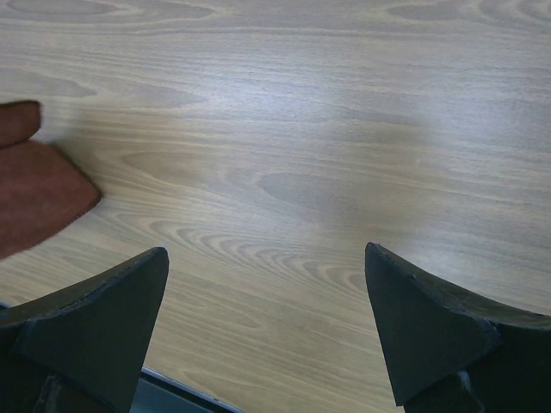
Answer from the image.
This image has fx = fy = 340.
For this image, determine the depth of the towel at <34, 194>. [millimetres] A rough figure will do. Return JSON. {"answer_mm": 323}
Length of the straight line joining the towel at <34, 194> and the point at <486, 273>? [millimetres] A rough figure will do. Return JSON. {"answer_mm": 402}
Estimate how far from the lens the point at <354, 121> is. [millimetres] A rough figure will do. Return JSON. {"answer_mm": 266}
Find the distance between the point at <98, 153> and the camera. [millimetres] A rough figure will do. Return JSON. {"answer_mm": 367}
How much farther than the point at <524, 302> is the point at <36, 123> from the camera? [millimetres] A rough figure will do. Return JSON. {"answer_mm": 87}
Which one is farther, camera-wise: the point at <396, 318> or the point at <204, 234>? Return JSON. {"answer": "point at <204, 234>"}
